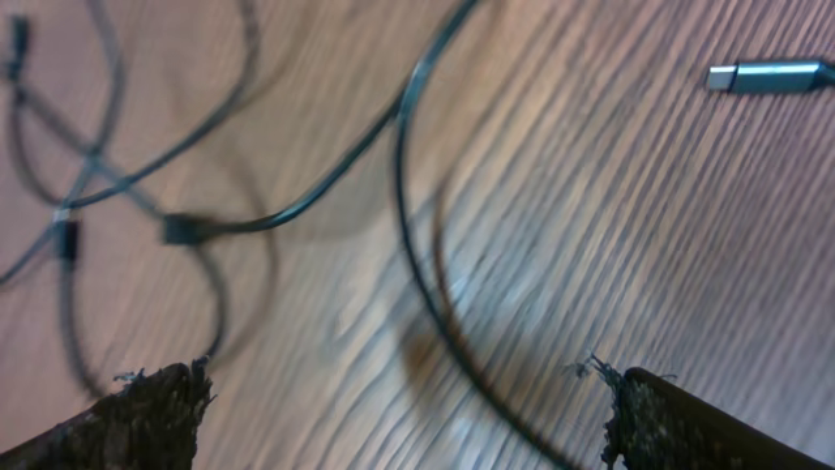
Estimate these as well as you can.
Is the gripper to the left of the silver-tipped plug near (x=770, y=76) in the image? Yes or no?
Yes.
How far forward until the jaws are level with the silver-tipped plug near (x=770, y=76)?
The forward distance from the fingertips along the tool axis to the silver-tipped plug near (x=770, y=76) is 75 mm.
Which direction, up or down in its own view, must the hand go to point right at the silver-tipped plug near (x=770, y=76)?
Aiming the end effector at the silver-tipped plug near (x=770, y=76) requires, in the camera image, a move up.
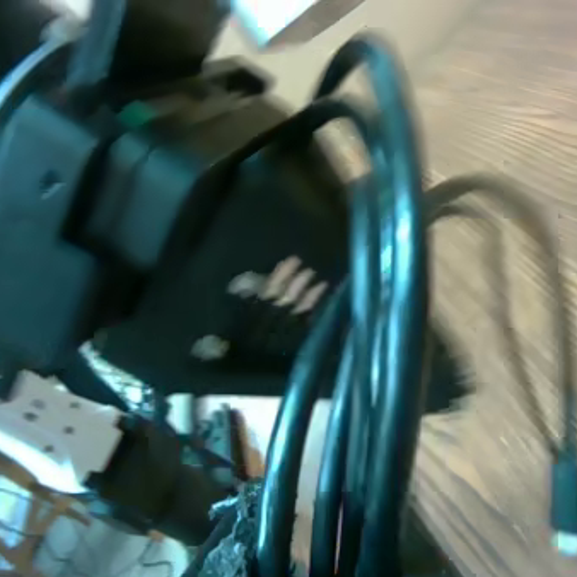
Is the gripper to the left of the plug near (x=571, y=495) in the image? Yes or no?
Yes.
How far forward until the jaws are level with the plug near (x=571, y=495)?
The forward distance from the fingertips along the tool axis to the plug near (x=571, y=495) is 189 mm.
